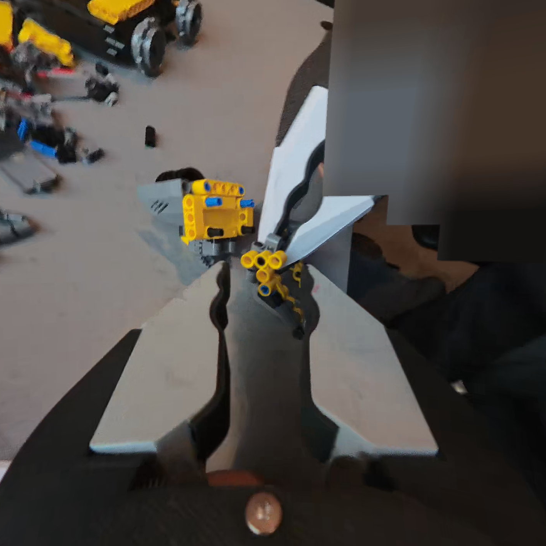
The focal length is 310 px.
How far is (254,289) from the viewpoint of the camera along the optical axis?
0.21 metres

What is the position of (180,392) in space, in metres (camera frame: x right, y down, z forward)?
(-0.022, 0.029, 0.072)

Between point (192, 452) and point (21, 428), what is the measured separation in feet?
0.40

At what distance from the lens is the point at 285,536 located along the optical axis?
0.04 m

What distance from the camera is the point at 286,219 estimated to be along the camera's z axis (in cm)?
18.5

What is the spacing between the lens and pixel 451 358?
196 millimetres

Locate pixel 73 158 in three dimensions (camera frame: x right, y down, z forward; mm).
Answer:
(-137, -77, 218)

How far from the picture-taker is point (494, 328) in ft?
0.62

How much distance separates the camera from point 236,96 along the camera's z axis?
12.67 inches

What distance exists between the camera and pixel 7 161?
0.20 metres

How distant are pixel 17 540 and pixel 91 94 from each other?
0.966 ft

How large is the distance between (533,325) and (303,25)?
47.8 cm

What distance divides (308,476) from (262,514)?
0.414ft

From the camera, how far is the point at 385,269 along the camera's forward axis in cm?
38.6

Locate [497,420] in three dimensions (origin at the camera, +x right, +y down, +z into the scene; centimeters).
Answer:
(11.7, 7.8, 15.9)

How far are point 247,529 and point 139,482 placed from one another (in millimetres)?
24

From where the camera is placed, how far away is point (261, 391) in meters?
0.17
